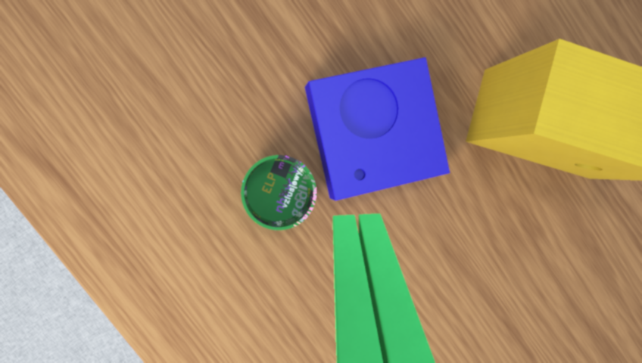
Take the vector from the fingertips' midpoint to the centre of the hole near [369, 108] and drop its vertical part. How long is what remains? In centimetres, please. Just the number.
8
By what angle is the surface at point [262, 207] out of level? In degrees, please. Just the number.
0
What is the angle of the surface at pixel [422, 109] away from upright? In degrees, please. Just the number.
90
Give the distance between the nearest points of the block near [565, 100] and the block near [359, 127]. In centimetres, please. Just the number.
3
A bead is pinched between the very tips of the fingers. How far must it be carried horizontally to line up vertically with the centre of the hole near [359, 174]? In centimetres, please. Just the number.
5
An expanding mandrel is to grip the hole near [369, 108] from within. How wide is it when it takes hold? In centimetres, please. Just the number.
4
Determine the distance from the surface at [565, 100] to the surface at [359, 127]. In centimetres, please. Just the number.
13
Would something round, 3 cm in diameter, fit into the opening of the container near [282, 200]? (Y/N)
Y
